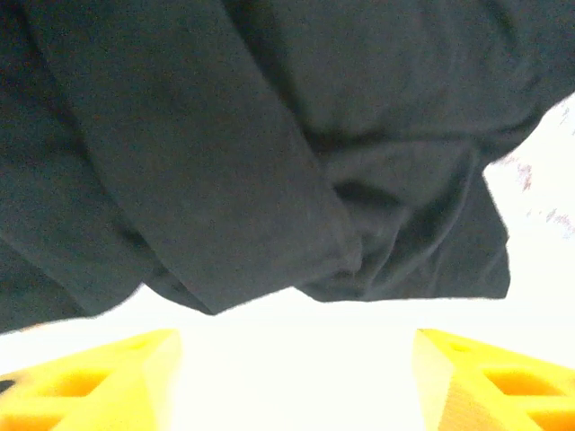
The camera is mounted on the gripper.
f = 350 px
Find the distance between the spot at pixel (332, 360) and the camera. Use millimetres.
About 263mm

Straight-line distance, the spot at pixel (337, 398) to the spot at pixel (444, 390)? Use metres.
About 0.22m

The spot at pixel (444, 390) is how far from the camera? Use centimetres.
About 7cm

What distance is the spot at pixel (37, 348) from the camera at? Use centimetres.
About 19cm

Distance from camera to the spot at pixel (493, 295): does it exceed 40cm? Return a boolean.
False

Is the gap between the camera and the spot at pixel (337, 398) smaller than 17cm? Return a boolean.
False

